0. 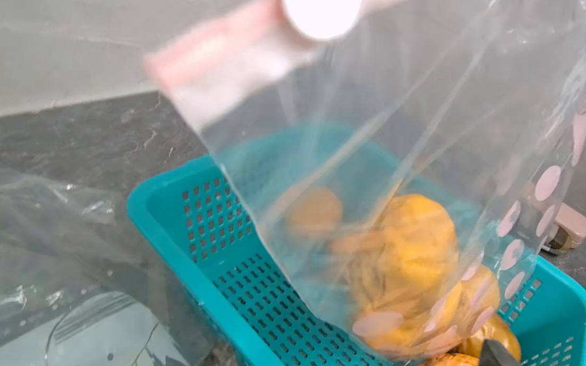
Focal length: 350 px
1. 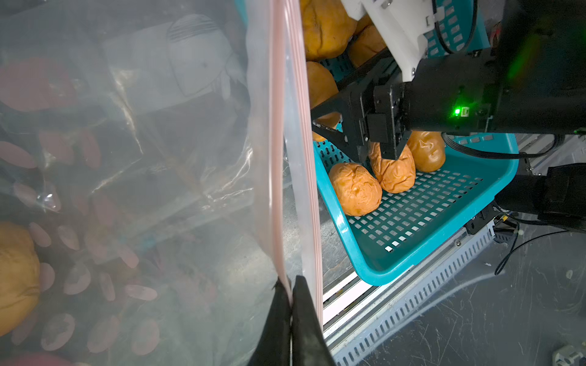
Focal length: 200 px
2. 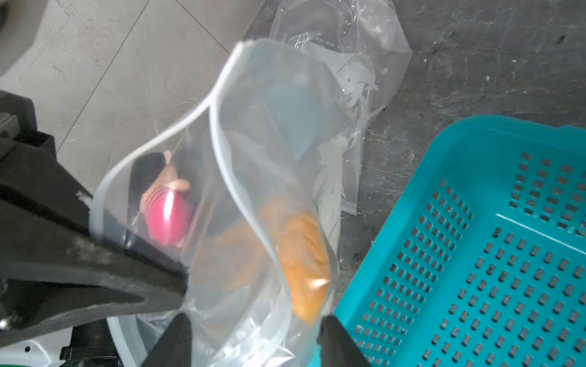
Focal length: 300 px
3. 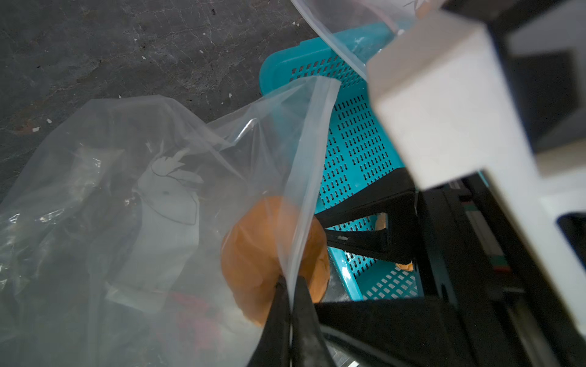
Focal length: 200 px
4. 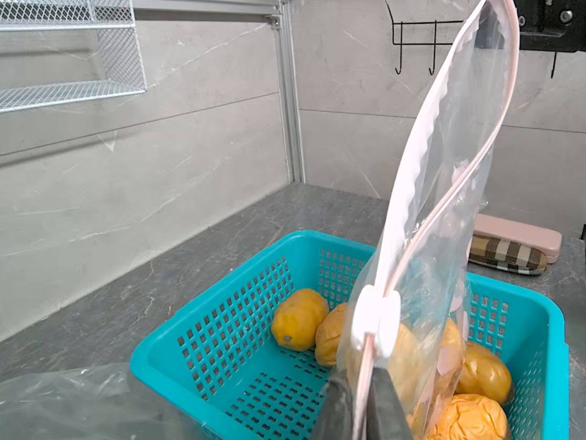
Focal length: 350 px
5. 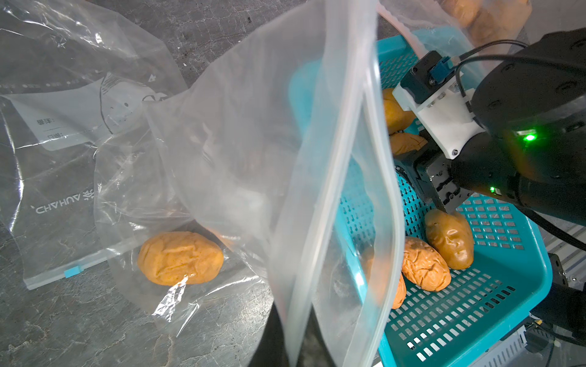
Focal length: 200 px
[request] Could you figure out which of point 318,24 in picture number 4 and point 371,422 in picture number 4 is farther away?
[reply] Point 318,24 in picture number 4.
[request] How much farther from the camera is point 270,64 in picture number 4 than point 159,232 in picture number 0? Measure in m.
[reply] 0.623 meters.
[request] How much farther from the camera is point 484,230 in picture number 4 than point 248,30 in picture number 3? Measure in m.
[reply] 0.282 meters.
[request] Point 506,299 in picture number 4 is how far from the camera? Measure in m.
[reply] ~0.350 meters.
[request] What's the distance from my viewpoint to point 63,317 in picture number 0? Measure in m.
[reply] ~0.305 meters.
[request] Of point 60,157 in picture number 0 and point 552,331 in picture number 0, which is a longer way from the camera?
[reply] Point 60,157 in picture number 0.
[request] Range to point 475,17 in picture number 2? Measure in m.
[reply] ~0.365 meters.
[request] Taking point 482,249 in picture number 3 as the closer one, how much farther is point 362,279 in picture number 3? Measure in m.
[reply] ~0.251 meters.
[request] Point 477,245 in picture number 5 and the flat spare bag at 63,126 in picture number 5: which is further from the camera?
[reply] Point 477,245 in picture number 5.
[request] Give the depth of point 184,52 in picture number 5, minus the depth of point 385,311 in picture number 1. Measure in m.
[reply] -0.047 meters.
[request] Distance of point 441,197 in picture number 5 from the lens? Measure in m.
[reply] ~0.217 meters.
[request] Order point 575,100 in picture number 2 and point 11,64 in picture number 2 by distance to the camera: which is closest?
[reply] Point 11,64 in picture number 2.
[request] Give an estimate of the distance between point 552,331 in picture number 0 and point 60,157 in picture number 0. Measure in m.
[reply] ~0.571 meters.
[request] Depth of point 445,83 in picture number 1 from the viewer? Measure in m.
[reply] ~0.145 meters.
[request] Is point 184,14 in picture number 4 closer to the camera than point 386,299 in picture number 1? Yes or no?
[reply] No.
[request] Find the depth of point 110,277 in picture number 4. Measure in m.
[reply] ~0.707 meters.
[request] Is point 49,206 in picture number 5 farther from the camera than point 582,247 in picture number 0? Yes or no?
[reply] No.
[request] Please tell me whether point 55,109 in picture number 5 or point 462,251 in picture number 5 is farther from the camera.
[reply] Point 462,251 in picture number 5.
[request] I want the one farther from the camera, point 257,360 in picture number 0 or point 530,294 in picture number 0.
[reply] Point 530,294 in picture number 0.
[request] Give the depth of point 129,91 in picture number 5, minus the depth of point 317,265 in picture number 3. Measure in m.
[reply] 0.168 meters.
